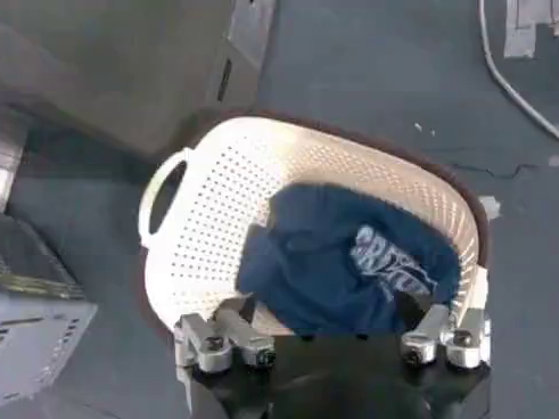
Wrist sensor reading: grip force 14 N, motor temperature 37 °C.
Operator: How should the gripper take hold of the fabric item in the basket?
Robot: Pinch a raised fold gently
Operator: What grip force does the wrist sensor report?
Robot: 14 N
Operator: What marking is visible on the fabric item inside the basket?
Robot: White printed lettering
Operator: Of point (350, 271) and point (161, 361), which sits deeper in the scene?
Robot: Point (161, 361).
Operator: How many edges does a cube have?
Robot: Twelve edges
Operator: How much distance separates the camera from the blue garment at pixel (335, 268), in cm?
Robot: 40.7 centimetres.
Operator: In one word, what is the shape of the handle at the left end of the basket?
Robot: Curved
